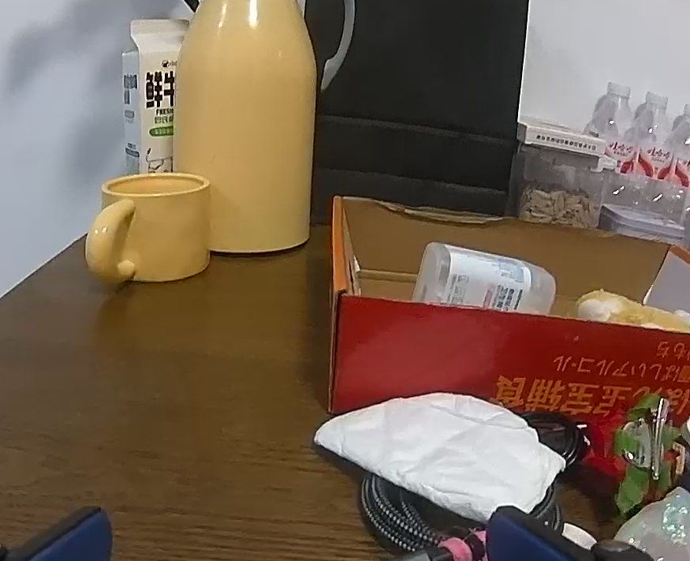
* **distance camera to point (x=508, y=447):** 24.7 cm
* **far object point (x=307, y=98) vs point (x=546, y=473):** point (x=307, y=98)
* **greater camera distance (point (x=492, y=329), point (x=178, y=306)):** point (x=178, y=306)
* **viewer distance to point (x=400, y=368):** 29.6 cm
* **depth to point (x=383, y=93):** 64.6 cm
